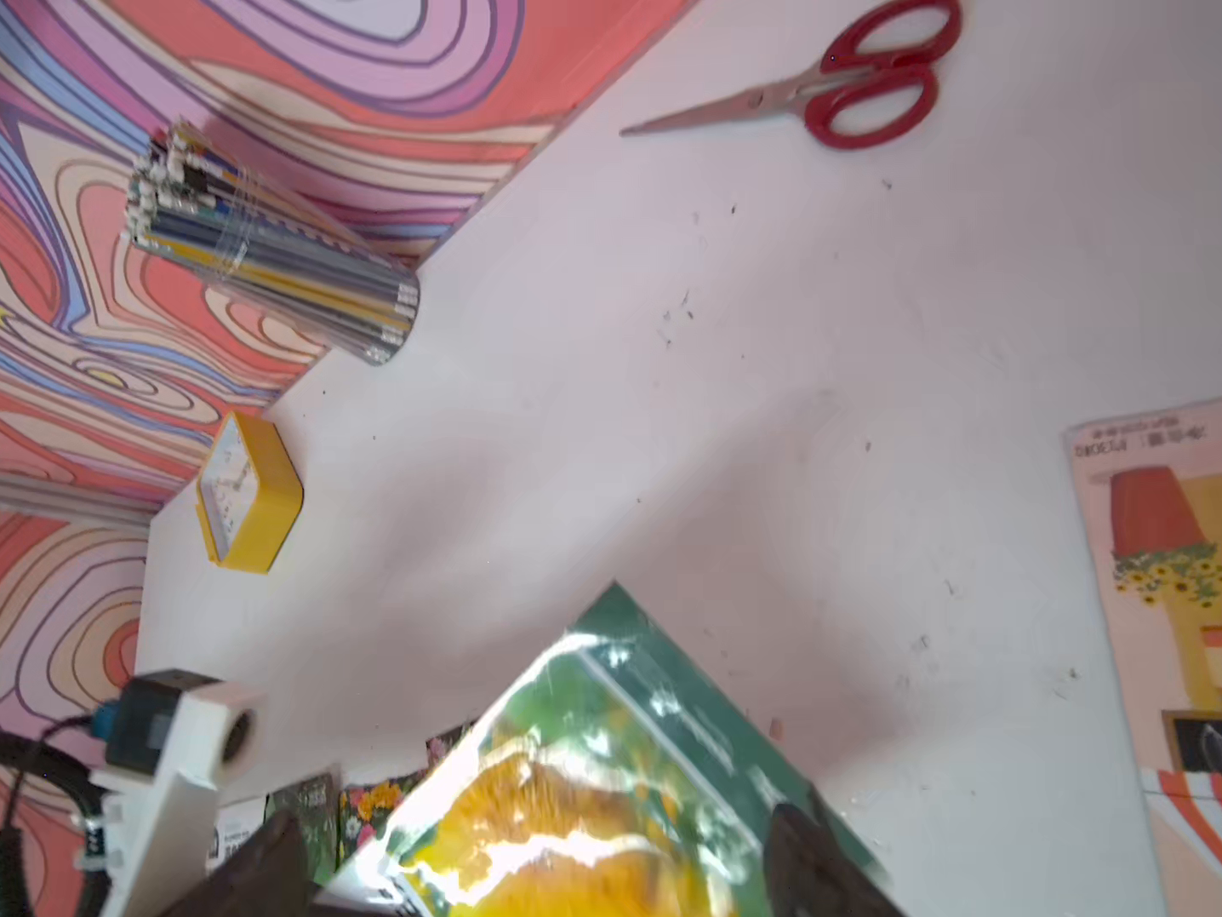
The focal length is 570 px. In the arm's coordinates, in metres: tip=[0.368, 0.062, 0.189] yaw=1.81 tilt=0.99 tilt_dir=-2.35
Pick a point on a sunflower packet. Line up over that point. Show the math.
Sunflower packet: at (570, 853)
Going straight down, the gripper lands at: (825, 769)
Gap right in the picture: about -0.052 m
Gap up in the picture: about -0.020 m
Picture right, in the arm's axes = (cos(yaw), sin(yaw)) = (cos(1.81), sin(1.81)) = (-0.237, 0.972)
Picture up, in the arm's axes = (-sin(yaw), cos(yaw)) = (-0.972, -0.237)
Move = gap right * picture right + gap up * picture up = -0.052 * (-0.237, 0.972) + (-0.020) * (-0.972, -0.237) = (0.032, -0.046) m
New position = tip + move = (0.368, 0.062) + (0.032, -0.046) = (0.400, 0.016) m
Distance to move = sqrt(0.032^2 + (-0.046)^2) = 0.056 m
Lined up to begin with (within 0.02 m)? 0.056 >= 0.02, so no
